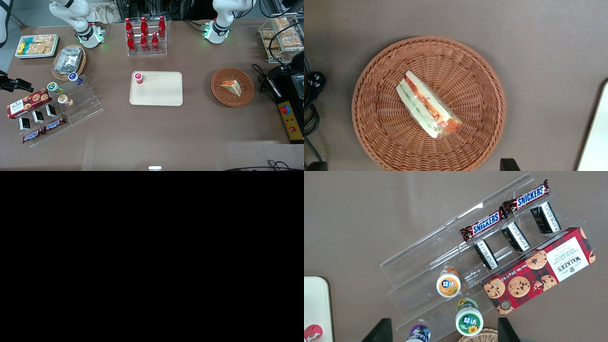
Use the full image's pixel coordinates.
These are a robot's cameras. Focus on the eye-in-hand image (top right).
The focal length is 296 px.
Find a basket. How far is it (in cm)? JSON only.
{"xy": [378, 131], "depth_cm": 60.5}
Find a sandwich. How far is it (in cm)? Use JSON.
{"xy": [425, 104], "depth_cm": 52.2}
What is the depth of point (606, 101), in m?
0.617
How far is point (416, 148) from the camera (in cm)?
62.0
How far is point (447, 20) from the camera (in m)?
0.588
